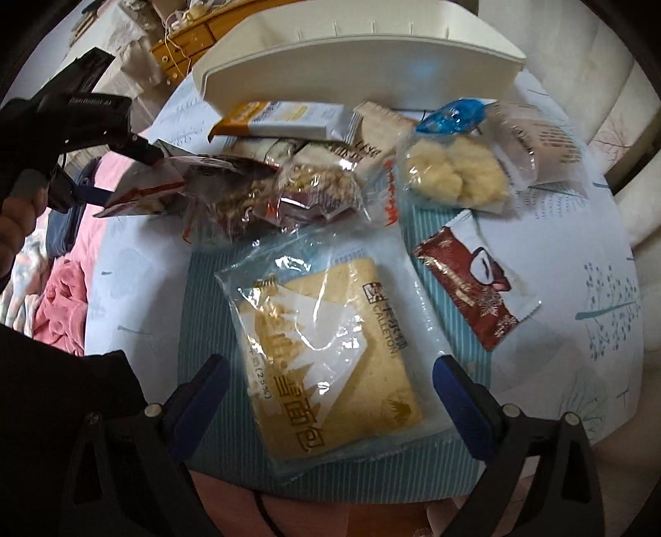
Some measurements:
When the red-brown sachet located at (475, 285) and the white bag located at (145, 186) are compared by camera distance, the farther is the white bag.
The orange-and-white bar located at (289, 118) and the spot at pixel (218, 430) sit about 24.7 cm from each other.
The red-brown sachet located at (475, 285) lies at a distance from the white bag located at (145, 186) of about 26.5 cm.
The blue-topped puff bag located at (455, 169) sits 14.5 cm from the camera.
